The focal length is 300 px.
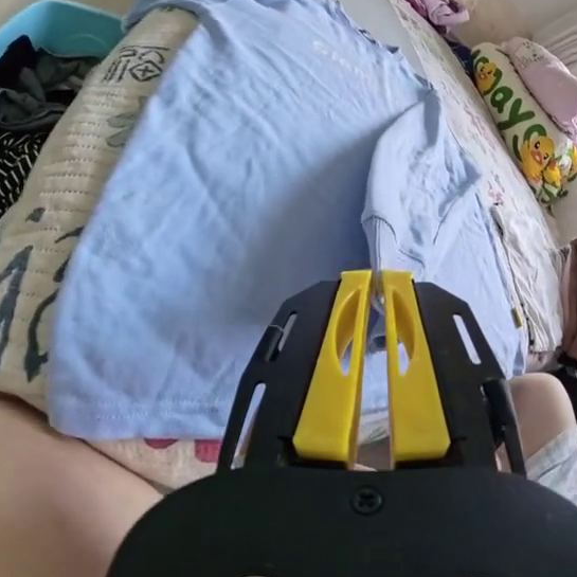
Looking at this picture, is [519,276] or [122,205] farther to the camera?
[519,276]

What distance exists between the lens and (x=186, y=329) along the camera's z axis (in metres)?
0.180

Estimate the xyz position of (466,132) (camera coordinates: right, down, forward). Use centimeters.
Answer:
(50.0, -46.3, 68.6)

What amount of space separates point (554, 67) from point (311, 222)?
172.1 centimetres

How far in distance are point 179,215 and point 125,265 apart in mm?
52

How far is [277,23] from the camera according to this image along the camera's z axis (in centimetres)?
34.7

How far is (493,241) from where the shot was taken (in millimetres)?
500

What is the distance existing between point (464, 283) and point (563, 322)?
582 millimetres

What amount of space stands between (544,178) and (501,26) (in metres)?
1.425

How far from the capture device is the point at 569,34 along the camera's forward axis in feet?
2.966

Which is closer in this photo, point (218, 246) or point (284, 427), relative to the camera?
point (284, 427)

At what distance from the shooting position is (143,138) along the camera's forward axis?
0.654ft

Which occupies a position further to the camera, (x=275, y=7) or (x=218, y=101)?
(x=275, y=7)

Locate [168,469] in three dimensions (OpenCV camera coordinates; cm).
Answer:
(-8.7, 12.0, 17.8)

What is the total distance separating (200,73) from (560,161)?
1574 mm

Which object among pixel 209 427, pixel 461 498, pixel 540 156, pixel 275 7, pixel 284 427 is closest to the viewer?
pixel 461 498

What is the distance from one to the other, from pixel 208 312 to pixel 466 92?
4.645 feet

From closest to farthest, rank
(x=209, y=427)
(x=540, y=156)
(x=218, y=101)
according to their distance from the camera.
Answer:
(x=209, y=427), (x=218, y=101), (x=540, y=156)

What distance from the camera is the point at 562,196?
1.213 m

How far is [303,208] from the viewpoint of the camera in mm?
260

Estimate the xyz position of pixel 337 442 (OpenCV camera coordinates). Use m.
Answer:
(0.010, 0.036, 0.064)

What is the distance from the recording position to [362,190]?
315 millimetres

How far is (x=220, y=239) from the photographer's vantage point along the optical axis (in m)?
0.210
